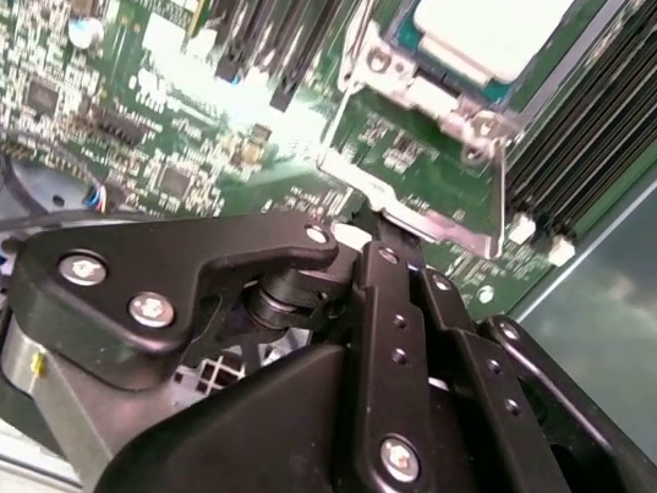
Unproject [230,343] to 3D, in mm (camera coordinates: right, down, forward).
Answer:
(-22, 21, 108)

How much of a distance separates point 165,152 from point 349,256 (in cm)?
11.3

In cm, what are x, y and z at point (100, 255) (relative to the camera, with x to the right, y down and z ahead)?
(-3.7, 0.1, 7.9)

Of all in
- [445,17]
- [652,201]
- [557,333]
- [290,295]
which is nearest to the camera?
[290,295]

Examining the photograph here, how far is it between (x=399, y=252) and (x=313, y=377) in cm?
5.9

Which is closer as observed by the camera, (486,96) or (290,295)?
(290,295)

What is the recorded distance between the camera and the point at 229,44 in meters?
0.168

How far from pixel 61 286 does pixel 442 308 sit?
81mm

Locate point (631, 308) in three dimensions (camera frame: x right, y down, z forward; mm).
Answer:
(128, 26, 198)

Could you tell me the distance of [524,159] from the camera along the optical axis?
0.189 meters

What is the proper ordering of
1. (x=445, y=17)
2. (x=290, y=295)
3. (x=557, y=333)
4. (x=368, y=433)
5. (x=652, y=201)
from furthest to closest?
(x=557, y=333)
(x=652, y=201)
(x=445, y=17)
(x=290, y=295)
(x=368, y=433)

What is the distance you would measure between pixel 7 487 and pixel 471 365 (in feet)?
0.658

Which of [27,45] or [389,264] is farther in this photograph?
[27,45]

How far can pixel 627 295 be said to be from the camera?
0.634ft

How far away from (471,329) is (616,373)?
150 mm

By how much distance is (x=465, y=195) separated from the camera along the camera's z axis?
0.663 ft

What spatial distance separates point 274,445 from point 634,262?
6.78 inches

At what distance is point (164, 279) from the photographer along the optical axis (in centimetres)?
8.1

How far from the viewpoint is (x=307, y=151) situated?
0.199 meters

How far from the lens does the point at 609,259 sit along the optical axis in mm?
191

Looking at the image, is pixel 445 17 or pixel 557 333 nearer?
pixel 445 17

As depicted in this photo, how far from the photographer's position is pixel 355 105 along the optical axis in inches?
7.38

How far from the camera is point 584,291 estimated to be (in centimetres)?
19.8
